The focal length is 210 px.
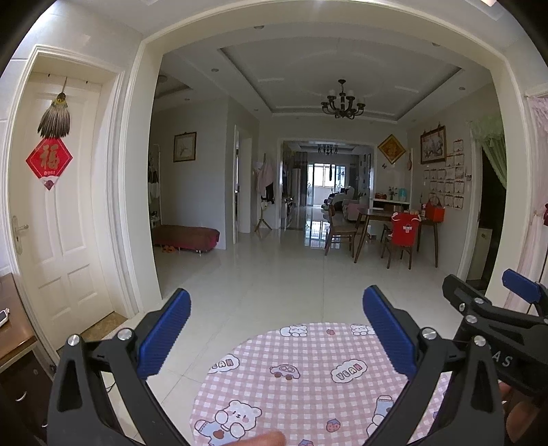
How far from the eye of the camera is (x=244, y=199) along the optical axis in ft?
14.959

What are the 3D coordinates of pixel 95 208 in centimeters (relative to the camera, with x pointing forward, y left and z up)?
(131.9, 154.1, 18.6)

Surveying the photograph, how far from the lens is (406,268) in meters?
2.730

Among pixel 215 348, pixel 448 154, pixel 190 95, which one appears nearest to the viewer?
pixel 215 348

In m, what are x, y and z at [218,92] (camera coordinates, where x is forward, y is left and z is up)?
(2.910, 0.936, 2.301)

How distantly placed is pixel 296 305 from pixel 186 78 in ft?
10.654

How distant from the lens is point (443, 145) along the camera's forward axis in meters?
2.377

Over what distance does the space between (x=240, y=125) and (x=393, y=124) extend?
3.404m

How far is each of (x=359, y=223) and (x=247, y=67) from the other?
295.7cm

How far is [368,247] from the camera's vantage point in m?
3.796

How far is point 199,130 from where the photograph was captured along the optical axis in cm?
328.7

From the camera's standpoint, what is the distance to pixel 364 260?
10.223 feet

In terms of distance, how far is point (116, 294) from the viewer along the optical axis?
4.837ft

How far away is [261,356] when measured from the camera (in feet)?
1.536

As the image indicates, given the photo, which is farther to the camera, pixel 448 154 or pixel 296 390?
pixel 448 154

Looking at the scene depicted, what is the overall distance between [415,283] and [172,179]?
170.70 inches

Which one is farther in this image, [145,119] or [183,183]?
[183,183]
